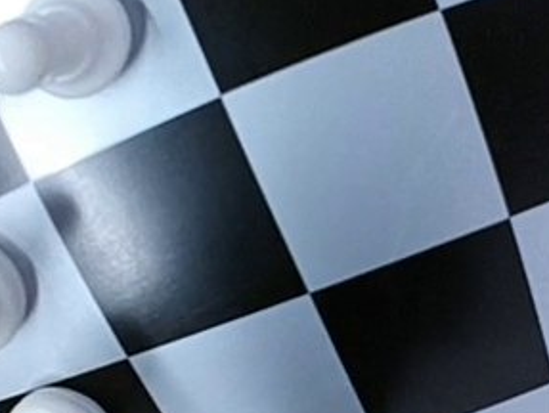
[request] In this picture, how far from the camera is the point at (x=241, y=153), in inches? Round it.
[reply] 4in
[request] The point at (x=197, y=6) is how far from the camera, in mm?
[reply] 83mm
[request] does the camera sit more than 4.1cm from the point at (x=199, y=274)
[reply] Yes
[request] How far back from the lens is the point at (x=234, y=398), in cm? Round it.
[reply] 10cm
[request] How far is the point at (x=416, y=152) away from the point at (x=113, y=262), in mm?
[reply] 47mm
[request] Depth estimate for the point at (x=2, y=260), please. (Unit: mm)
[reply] 95mm
